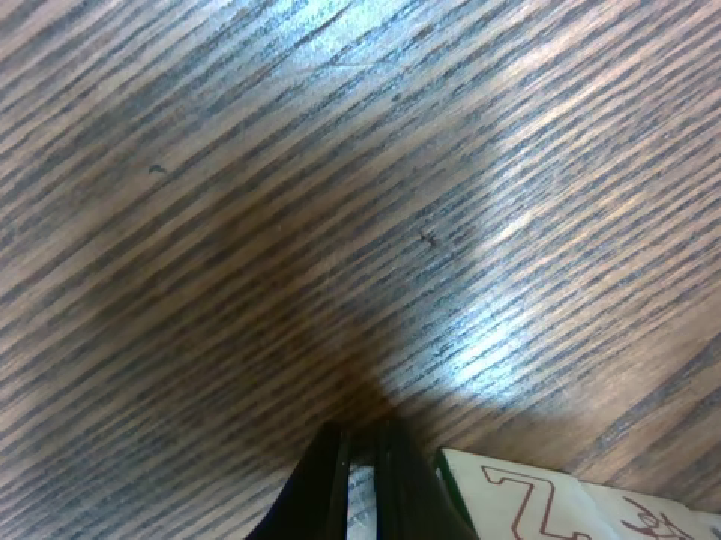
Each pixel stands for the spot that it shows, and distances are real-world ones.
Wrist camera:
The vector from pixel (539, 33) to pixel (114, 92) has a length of 6.9cm.
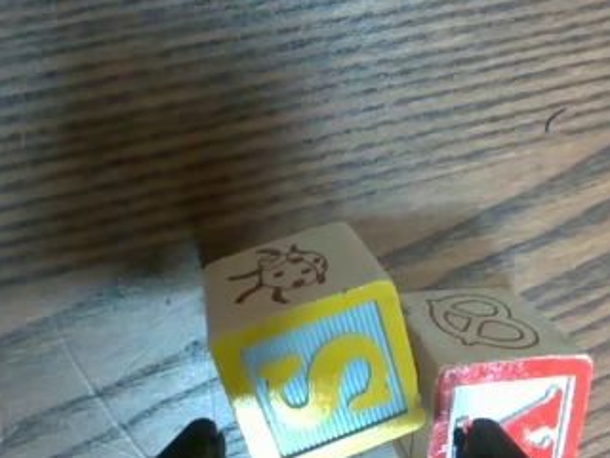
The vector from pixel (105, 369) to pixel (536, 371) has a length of 8.1cm.
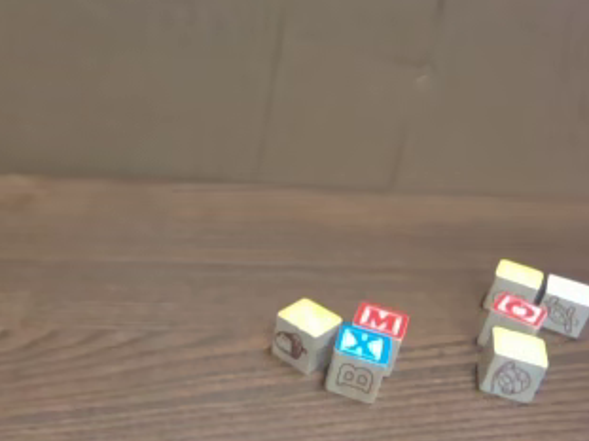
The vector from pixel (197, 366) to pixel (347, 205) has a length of 30.3cm.
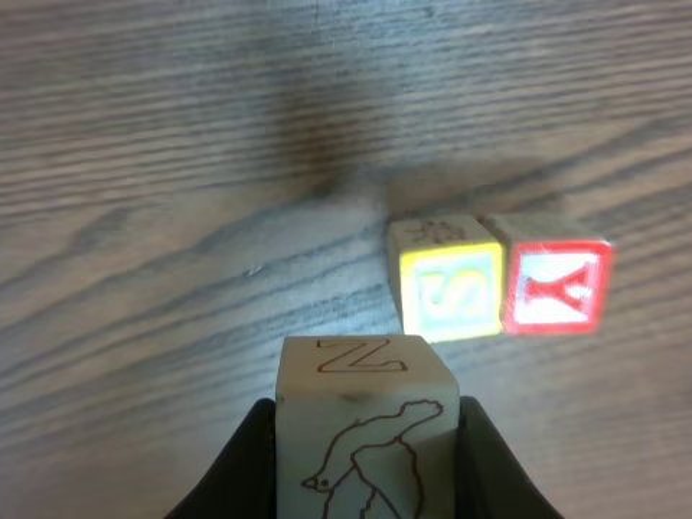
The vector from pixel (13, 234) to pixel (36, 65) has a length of 5.5cm.
